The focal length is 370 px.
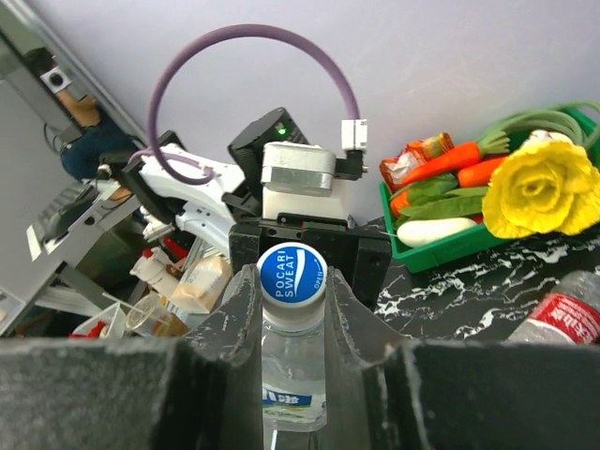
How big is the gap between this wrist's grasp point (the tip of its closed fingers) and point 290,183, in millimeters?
79

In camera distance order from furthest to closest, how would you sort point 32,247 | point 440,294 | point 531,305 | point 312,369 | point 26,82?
point 32,247, point 26,82, point 440,294, point 531,305, point 312,369

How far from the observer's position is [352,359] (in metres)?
0.07

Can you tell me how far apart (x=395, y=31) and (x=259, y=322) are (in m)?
0.67

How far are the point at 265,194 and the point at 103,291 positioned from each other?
241.1cm

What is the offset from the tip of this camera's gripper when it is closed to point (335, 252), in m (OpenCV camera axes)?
(0.024, -0.003, 0.106)

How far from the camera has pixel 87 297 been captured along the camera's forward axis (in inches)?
86.32

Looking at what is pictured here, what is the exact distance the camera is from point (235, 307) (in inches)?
3.87

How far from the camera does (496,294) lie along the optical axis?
1.769 ft

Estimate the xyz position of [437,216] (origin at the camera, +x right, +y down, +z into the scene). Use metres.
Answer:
(0.232, -0.022, 0.637)

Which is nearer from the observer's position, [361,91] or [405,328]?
[405,328]

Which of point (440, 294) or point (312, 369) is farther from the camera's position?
point (440, 294)

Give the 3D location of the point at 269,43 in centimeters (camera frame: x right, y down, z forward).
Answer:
(-6.2, -33.8, 66.6)

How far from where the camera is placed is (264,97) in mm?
732

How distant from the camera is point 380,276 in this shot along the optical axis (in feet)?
0.80

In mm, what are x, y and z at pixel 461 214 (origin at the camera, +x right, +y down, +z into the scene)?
(271, -25, 628)

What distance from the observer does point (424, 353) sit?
38 mm

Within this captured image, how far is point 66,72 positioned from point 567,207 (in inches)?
34.78

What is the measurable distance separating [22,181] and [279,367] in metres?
2.47

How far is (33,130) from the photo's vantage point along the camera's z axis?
2146 millimetres

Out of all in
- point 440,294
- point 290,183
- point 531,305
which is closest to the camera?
point 290,183

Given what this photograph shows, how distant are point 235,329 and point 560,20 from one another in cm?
75.8

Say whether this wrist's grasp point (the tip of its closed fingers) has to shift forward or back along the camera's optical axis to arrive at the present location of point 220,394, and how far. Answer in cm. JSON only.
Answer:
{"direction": "back", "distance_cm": 9.2}

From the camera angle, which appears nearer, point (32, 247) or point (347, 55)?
point (347, 55)

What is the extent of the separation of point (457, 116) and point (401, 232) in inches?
10.56

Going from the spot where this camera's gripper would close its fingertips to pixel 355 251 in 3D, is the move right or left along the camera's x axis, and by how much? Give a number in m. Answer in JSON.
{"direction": "right", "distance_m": 0.037}

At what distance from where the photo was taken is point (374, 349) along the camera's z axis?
7.1cm
